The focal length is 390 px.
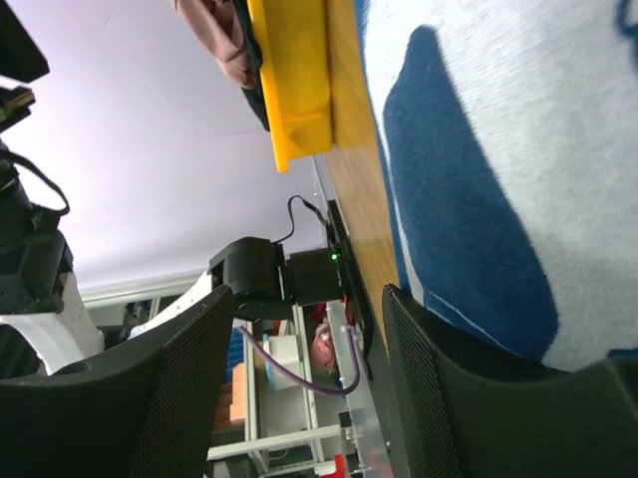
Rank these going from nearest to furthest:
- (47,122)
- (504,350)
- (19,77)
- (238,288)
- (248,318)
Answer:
(504,350), (19,77), (238,288), (248,318), (47,122)

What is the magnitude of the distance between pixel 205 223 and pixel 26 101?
0.49 m

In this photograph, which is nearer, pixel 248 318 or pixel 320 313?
pixel 248 318

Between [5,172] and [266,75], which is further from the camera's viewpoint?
[266,75]

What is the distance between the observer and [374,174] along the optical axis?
0.26m

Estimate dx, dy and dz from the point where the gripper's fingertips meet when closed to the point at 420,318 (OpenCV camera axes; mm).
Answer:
(33, 1, -43)

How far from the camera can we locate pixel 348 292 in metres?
0.43

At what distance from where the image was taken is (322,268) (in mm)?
433

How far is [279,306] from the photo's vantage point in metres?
0.42

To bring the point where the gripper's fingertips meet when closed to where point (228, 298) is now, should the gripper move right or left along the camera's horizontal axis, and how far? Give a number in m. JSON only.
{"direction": "left", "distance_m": 0.027}

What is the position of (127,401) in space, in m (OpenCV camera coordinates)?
(-0.034, 0.028, 0.067)

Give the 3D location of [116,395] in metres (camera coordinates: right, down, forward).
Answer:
(-0.034, 0.025, 0.064)

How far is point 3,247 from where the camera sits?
0.31 m

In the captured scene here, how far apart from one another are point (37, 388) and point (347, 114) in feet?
0.98

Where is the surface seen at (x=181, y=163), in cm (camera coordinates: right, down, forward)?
(-23.4, -12.9, 65.2)

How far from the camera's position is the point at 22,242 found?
32.1 cm

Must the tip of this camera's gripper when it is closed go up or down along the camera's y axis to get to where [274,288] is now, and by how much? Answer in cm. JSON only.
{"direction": "down", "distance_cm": 3.0}

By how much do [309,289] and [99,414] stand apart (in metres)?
0.38

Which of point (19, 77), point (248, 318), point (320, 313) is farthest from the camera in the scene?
point (320, 313)

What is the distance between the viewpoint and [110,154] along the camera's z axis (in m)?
0.62

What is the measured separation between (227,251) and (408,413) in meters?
0.35

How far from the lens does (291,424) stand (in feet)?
7.21

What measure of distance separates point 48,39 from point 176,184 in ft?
0.86

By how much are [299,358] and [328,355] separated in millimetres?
199

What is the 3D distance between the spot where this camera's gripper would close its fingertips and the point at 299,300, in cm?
29.1

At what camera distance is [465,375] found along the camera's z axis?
65mm

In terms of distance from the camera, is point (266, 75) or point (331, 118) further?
point (331, 118)
